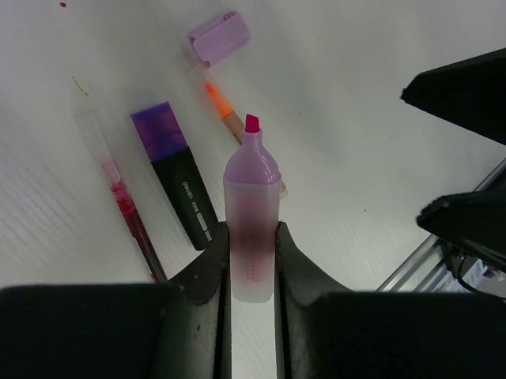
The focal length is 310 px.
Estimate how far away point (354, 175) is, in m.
0.299
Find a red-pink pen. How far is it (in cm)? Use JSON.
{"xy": [87, 121], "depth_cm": 18.9}
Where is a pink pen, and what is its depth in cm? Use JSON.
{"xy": [251, 178], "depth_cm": 12.0}
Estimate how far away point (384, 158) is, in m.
0.315
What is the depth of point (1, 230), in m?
0.177
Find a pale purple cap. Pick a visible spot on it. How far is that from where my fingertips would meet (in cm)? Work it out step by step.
Where the fingertips would meet: pixel (254, 229), depth ≈ 14.9 cm
Pale purple cap: pixel (225, 35), depth ≈ 20.5 cm
Ahead = object depth - fingertip depth = 20.5 - 14.9 = 5.6 cm
Right of the fingertips ≈ -1.9 cm
Down from the fingertips ≈ -12.2 cm
Total distance = √(ahead² + right² + down²) = √(5.6² + (-1.9)² + (-12.2)²) = 13.6 cm
